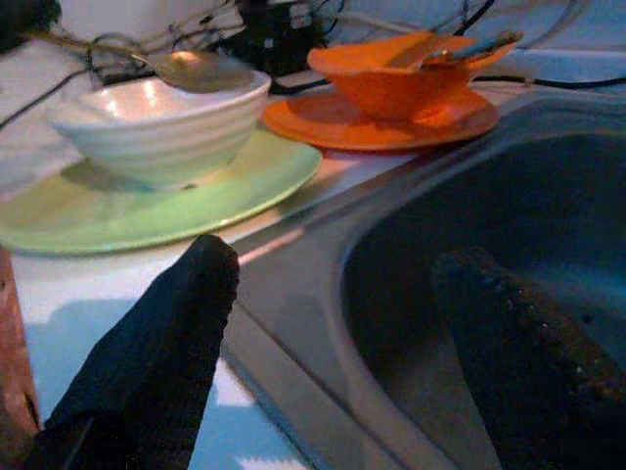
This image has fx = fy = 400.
**Please tell me the depth of the surface at (529, 124) as seen from the camera. Measure in metres. Number only.**
0.345

**please estimate depth for the surface at (18, 295)
Measure in metres. Number only.**
0.219

**Depth estimate for the surface at (317, 365), please. Measure in metres. Number only.**
0.155

**Depth reading at the surface at (290, 203)? Measure in metres. Number only.**
0.261

**whether the surface at (584, 66) is farther from the viewer than the surface at (35, 326)
Reply YES or NO.**
YES

